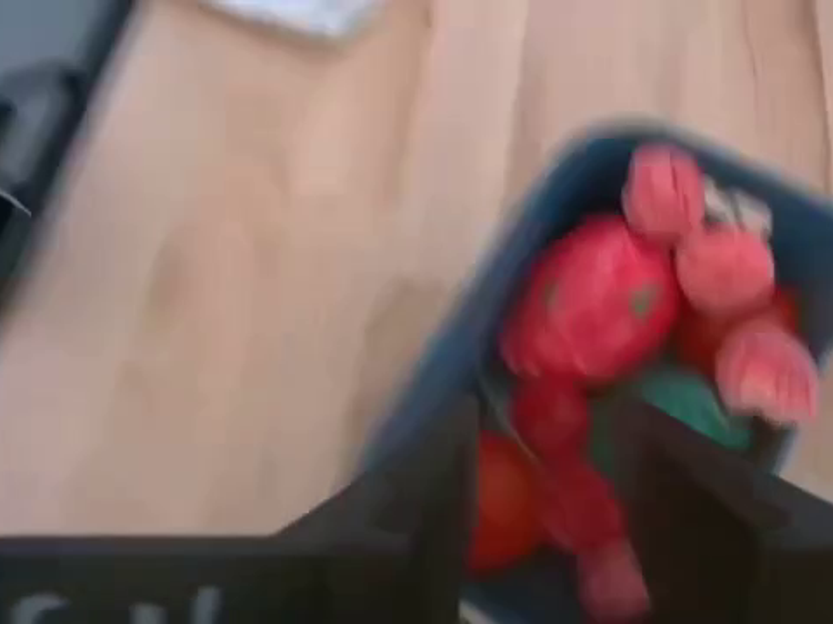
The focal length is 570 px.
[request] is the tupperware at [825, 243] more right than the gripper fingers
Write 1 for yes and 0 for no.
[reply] 1
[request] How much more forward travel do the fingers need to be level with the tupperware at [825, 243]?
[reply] The tupperware at [825, 243]: 7.2 cm.
